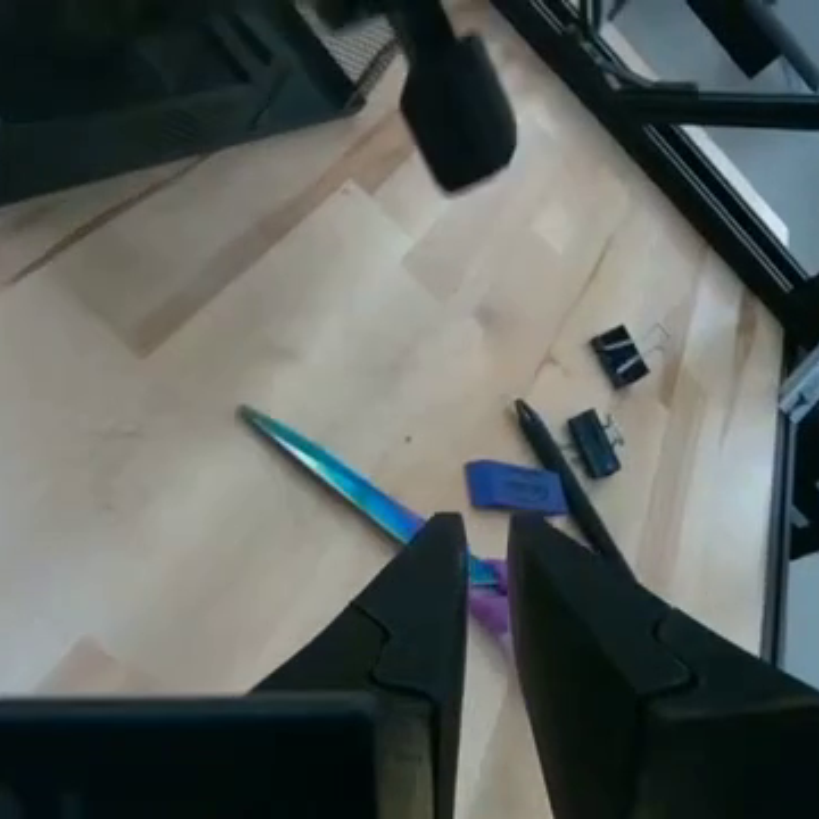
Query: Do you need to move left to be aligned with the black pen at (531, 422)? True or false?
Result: false
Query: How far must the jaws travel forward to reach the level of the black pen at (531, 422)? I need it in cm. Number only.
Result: 22.8
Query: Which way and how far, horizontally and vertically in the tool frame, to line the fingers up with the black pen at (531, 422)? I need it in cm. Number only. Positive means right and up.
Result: 4.0, -6.5
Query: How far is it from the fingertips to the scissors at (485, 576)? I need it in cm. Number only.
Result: 18.6
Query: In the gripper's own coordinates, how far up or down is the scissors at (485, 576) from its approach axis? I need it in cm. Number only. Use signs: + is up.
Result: -10.3
